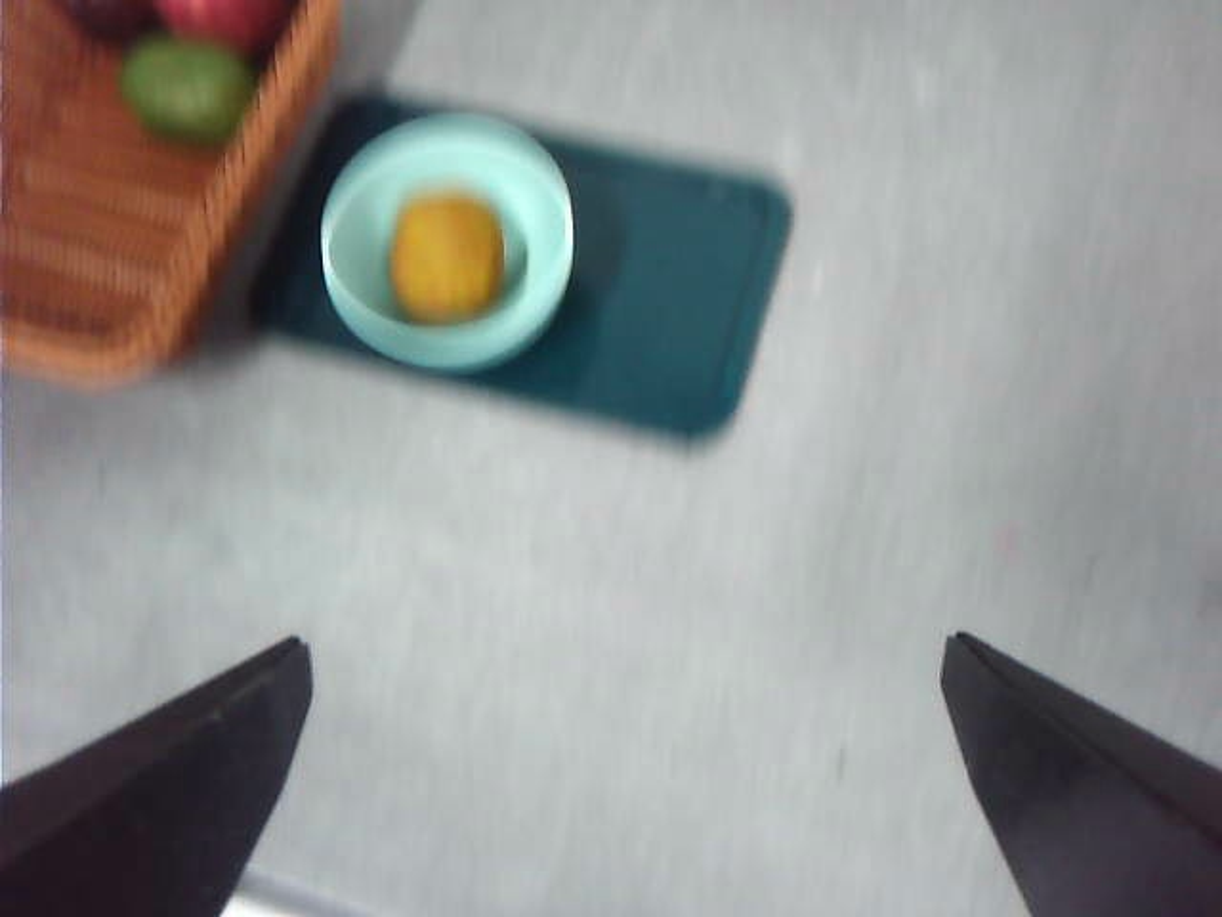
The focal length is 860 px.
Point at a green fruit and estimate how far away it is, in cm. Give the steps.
Pixel: (184, 86)
Edge pixels: (122, 68), (244, 108)
Size in pixels = sqrt((244 - 122)**2 + (108 - 68)**2) = 128 px
True size ~ 6.7 cm
Distance = focal length * true size / size in pixels = 860 * 6.7 / 128 = 45.0 cm
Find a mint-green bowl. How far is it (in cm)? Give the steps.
Pixel: (472, 153)
Edge pixels: (321, 243), (571, 243)
Size in pixels = 571 - 321 = 250 px
True size ~ 11.9 cm
Distance = focal length * true size / size in pixels = 860 * 11.9 / 250 = 40.9 cm
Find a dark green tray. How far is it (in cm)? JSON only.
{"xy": [646, 344], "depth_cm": 44.8}
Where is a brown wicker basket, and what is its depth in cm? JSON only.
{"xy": [121, 220], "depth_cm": 47.8}
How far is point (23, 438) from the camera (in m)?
0.453
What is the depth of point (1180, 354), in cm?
43.4
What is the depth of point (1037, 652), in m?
0.397
